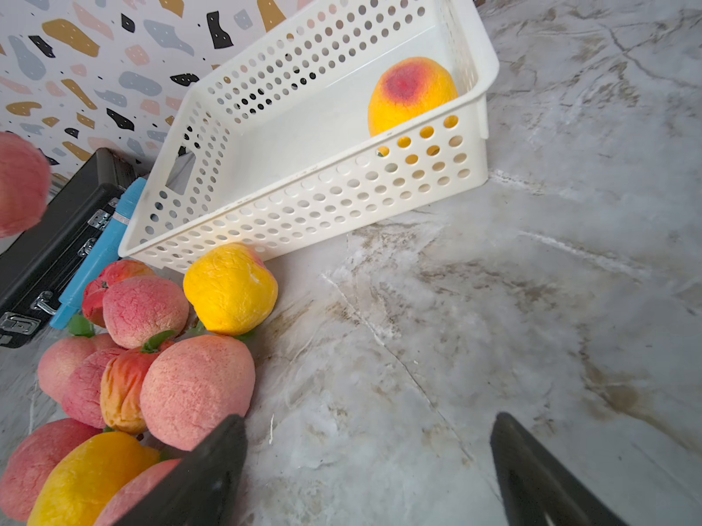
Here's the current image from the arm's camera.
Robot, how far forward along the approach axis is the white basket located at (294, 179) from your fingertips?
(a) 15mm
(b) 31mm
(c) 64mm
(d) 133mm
d

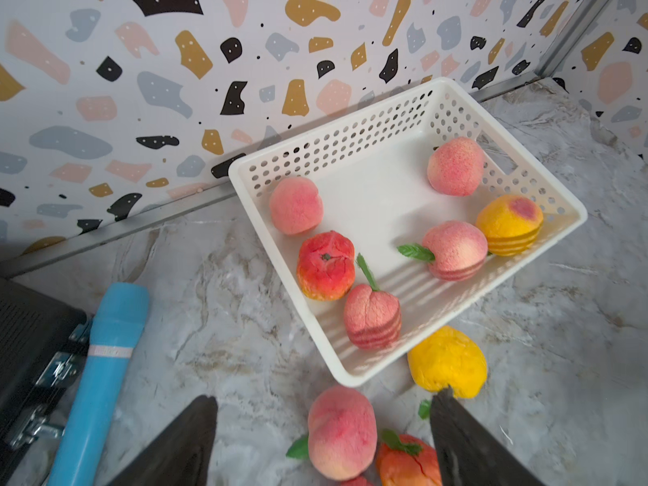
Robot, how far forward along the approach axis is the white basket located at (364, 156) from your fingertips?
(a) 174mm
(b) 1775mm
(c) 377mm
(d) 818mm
c

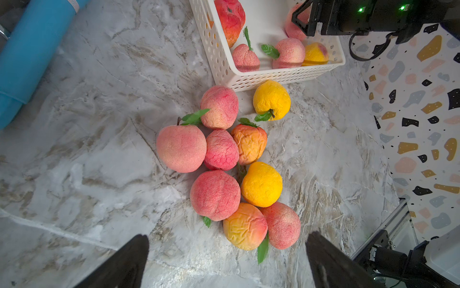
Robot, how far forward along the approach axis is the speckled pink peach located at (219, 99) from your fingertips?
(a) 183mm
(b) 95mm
a

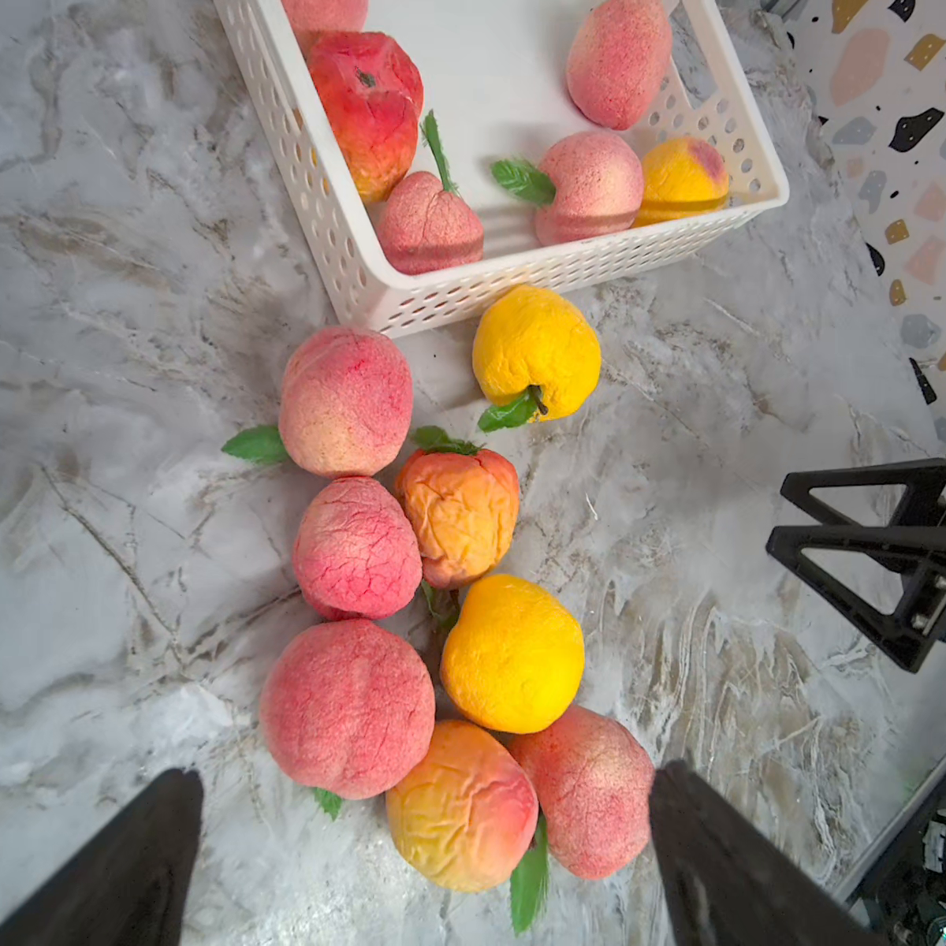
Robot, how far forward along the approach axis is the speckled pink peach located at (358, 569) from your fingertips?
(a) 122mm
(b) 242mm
a

